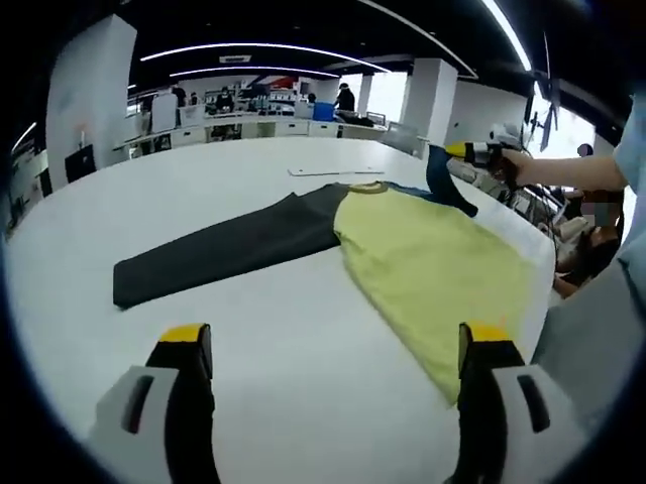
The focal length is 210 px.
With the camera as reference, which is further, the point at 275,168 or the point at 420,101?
the point at 420,101

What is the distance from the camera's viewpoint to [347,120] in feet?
8.547

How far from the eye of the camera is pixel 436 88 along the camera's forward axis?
121.75 inches

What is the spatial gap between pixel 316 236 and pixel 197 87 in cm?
711.9

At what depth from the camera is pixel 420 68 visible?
3.193 meters

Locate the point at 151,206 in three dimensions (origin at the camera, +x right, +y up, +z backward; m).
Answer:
(-0.362, 0.061, -0.307)

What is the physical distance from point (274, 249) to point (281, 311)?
9.1 cm

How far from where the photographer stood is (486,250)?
0.324 meters

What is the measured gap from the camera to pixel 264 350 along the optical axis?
5.93 inches

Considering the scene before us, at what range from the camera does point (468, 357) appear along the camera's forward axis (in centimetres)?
6.8

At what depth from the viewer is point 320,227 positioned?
30.8cm

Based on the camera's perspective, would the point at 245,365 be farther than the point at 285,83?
No

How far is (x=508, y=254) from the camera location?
0.324m

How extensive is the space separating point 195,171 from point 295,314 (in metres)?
0.517

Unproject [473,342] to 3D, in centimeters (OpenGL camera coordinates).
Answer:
(6.4, -4.8, -7.2)

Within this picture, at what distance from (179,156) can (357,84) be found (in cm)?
683.9

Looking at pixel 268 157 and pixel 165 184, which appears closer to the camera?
pixel 165 184
